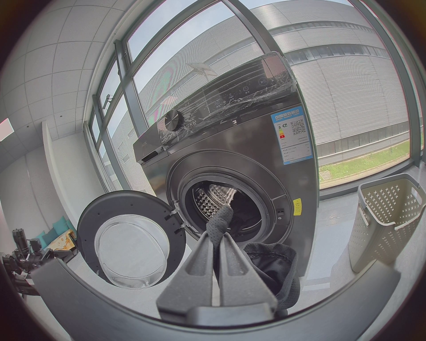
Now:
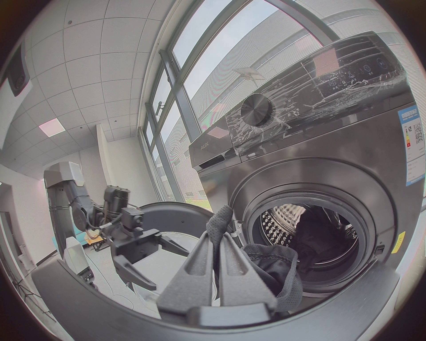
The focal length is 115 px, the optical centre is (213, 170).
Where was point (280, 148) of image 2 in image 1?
[190, 144]
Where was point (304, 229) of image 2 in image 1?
[234, 204]
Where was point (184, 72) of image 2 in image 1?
[135, 66]
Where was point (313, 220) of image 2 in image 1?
[242, 197]
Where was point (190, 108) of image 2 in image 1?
[137, 102]
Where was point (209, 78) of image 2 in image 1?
[159, 75]
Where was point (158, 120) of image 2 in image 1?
[105, 114]
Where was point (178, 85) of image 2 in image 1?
[127, 79]
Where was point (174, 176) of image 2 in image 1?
[124, 173]
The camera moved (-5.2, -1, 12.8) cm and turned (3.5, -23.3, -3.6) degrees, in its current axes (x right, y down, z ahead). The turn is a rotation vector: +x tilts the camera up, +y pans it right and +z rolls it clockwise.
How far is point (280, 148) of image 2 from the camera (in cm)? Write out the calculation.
Match in image 1: (190, 144)
Lens distortion: too large to triangulate
Estimated depth ≈ 18.1 cm
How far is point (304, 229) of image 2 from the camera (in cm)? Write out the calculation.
Match in image 1: (234, 204)
Lens distortion: too large to triangulate
Estimated depth ≈ 37.7 cm
